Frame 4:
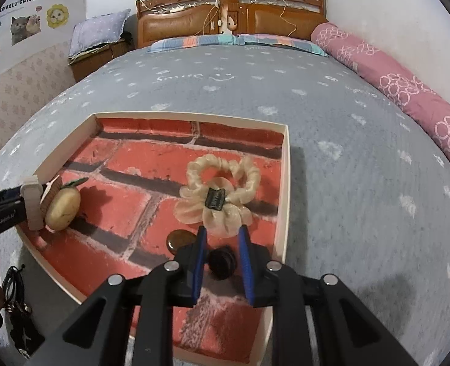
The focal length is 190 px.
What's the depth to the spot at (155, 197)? roughly 181 mm
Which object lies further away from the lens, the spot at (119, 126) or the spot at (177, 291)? the spot at (119, 126)
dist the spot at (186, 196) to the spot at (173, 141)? roughly 115 mm
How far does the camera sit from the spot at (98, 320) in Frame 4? roughly 42 mm
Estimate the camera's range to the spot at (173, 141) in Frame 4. roughly 241 mm
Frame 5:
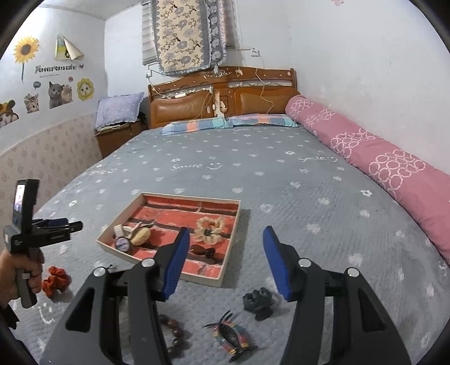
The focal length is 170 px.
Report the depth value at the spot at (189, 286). roughly 280 mm
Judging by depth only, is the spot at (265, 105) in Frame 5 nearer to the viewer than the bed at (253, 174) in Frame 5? no
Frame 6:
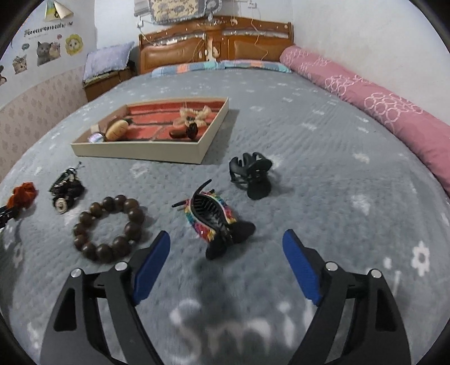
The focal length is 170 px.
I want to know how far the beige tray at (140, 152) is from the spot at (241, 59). roughly 1699 mm
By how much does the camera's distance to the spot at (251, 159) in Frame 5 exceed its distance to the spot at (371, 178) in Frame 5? roughly 272 mm
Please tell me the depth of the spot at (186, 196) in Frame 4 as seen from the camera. roughly 155 mm
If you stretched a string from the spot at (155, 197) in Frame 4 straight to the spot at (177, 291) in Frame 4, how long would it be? roughly 132 mm
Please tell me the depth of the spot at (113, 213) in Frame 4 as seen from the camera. roughly 167 mm
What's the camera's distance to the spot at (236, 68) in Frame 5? roughly 1669 mm
